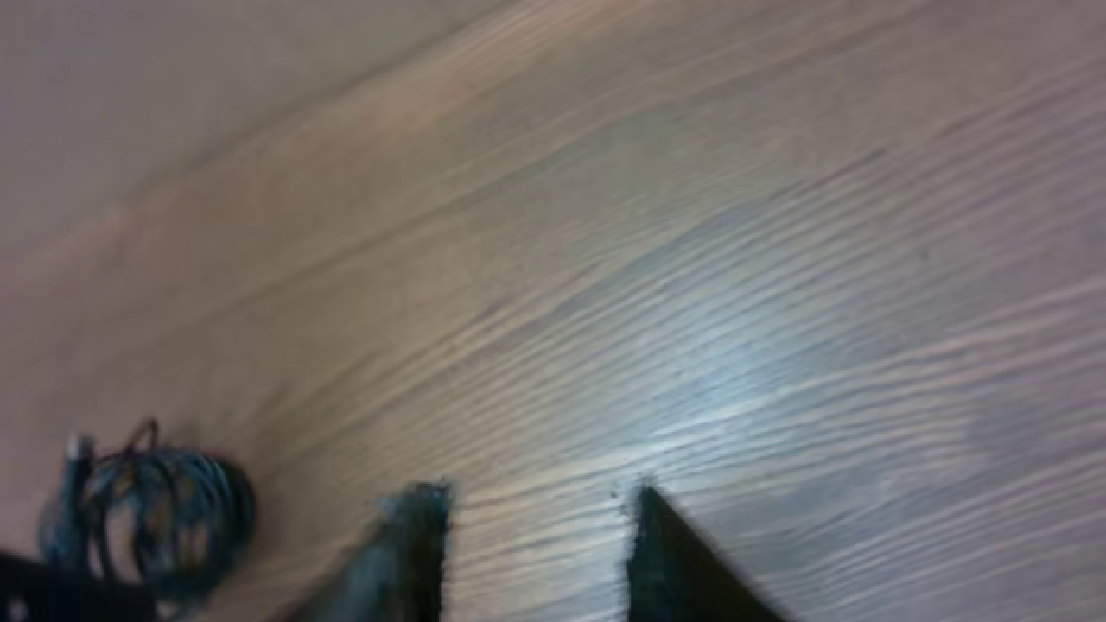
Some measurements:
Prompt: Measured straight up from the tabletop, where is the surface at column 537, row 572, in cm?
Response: 0.0 cm.

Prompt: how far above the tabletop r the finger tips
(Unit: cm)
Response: 25.4 cm.

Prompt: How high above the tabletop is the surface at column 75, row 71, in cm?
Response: 11.7 cm.

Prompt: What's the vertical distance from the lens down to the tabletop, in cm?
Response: 35.1 cm.

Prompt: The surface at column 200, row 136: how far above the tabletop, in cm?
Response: 2.0 cm.

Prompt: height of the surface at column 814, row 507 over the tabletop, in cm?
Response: 0.0 cm.

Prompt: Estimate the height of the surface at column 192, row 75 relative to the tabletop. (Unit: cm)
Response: 7.3 cm.

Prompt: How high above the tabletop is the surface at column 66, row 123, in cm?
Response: 8.7 cm.

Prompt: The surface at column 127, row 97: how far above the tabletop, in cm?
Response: 8.2 cm.

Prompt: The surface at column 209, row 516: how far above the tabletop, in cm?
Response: 1.7 cm.

